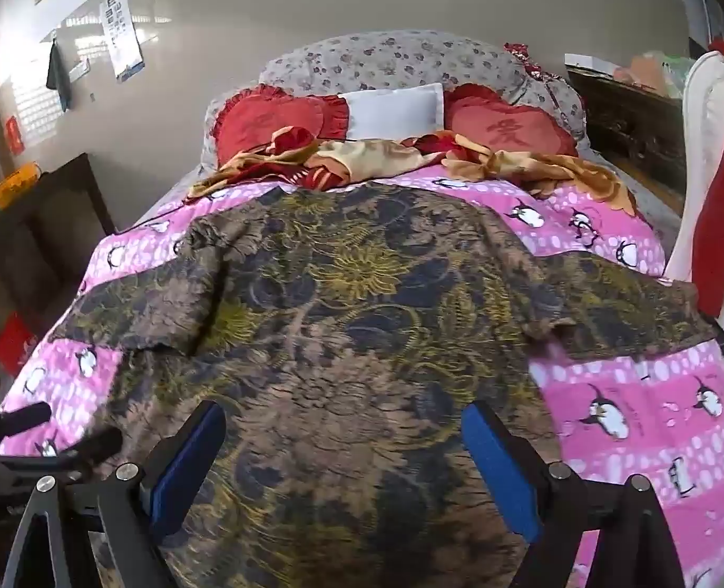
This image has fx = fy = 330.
- Nearer to camera: point column 396, row 542, or point column 412, row 161? Reply in plain English.
- Pretty sure it's point column 396, row 542.
- What's nearer the camera in this picture, point column 457, row 283 or point column 423, row 136? Reply in plain English.
- Should be point column 457, row 283.
- Under 0.4 m from the camera, point column 344, row 288? True or false?
- true
- Give the depth of point column 131, row 296 relative to the camera. Reply in plain English.
- Around 0.291 m.
- Depth estimate for point column 537, row 481, please. Reply in plain English.
- It's 0.062 m away.
- What's the distance between point column 537, row 481 and point column 423, row 136? Reply in plain English.
- Estimated: 0.573 m.
